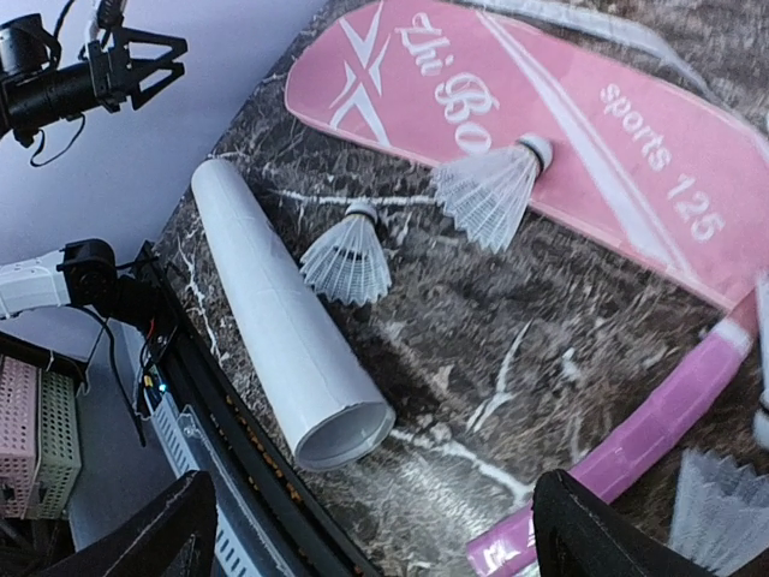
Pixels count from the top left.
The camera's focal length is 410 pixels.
Operator: For the pink handle, the stationary target, which direction must the white tube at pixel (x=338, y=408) be moved horizontally in the image? Format: JSON
Robot: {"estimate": "right"}
Operator: Which direction on screen, down or up, brings the pink handle to the white tube? Format: JSON
Robot: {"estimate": "up"}
